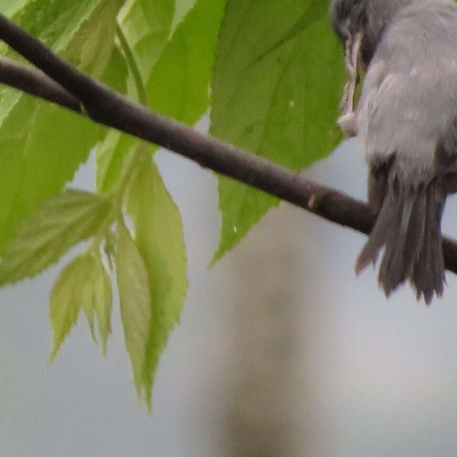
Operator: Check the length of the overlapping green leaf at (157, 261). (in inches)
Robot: close to 2.7 inches
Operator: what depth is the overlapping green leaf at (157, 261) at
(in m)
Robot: 0.421 meters.
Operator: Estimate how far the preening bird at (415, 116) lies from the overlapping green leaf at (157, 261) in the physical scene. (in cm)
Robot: It comes to 9.8 centimeters.
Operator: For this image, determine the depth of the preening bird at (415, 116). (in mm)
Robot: Depth: 475 millimeters.
